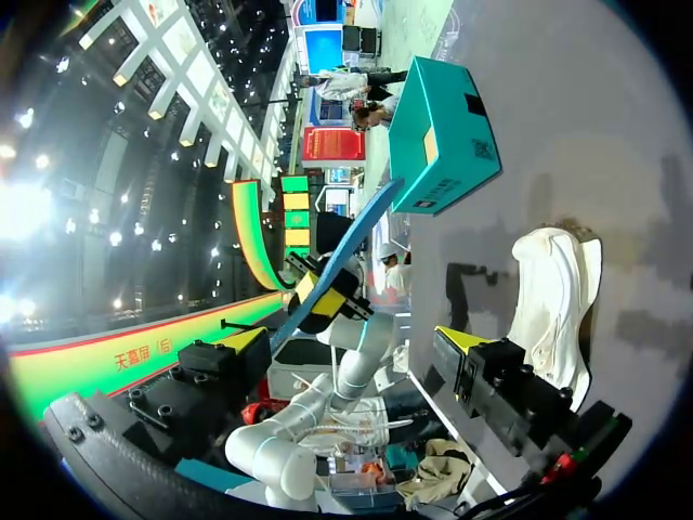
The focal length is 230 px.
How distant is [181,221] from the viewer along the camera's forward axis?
5101mm

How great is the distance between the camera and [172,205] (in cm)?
470.0

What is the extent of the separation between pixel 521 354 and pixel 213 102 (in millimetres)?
7803

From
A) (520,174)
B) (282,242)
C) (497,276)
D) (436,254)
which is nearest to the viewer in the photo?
(520,174)

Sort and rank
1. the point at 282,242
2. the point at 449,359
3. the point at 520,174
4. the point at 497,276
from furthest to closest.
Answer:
the point at 282,242 > the point at 497,276 > the point at 520,174 > the point at 449,359

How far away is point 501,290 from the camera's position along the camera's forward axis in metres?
0.361

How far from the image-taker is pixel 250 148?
724.6cm

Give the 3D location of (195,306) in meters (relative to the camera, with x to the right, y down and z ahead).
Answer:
(-4.811, 1.737, 5.744)

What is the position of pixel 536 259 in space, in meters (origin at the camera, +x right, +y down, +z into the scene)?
(0.186, 0.010, 0.176)

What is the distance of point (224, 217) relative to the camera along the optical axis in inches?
268.79

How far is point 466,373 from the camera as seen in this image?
0.250 ft

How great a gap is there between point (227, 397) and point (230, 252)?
27.386 feet

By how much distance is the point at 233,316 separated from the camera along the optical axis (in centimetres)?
676.5

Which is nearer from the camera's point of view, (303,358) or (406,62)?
(406,62)

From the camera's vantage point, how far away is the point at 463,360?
0.080 meters

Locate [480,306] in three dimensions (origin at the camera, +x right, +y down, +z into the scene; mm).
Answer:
(279, 122, 432)

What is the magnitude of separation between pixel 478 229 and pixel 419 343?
0.543m

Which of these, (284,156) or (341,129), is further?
(284,156)

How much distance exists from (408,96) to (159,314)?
6874 mm

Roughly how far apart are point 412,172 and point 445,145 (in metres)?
0.385

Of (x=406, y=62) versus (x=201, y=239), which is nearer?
(x=406, y=62)

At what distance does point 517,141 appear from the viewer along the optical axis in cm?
28.8

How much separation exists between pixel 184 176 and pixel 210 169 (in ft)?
3.576
